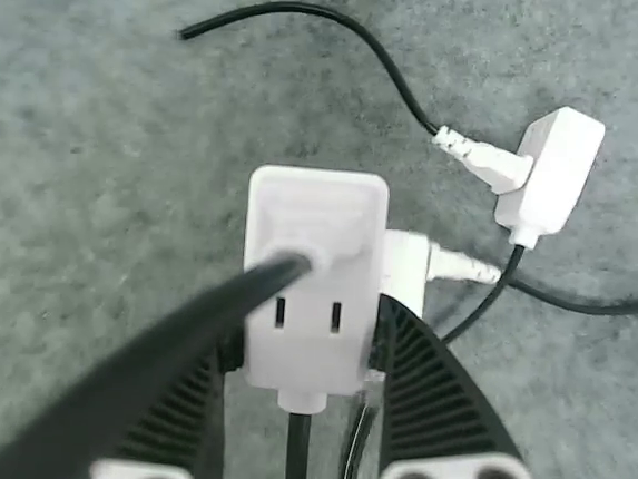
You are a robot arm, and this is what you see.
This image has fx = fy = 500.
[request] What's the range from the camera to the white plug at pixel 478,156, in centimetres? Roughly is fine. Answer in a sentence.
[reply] The range from the camera to the white plug at pixel 478,156 is 21 centimetres.
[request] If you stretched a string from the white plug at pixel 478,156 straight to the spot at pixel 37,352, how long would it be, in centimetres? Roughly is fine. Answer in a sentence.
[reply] The actual distance between the white plug at pixel 478,156 and the spot at pixel 37,352 is close to 19 centimetres.
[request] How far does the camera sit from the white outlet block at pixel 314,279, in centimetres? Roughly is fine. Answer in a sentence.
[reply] The distance from the camera to the white outlet block at pixel 314,279 is 12 centimetres.
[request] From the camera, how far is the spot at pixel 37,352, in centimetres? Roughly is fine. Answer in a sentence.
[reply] The z-distance from the camera to the spot at pixel 37,352 is 19 centimetres.
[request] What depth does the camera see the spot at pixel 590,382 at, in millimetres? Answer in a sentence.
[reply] The camera sees the spot at pixel 590,382 at a depth of 228 millimetres.
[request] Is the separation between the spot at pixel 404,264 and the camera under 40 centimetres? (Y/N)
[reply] Y
